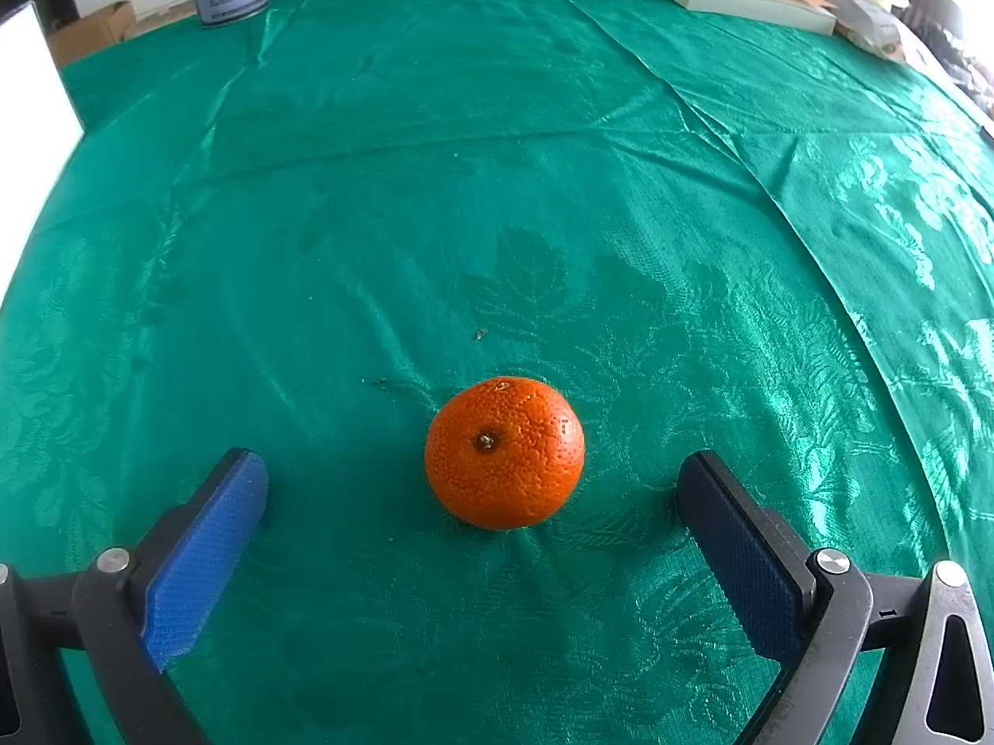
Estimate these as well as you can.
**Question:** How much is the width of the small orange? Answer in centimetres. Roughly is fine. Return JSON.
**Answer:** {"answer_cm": 3}

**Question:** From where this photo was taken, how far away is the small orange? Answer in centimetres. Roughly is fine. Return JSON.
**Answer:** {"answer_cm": 9}

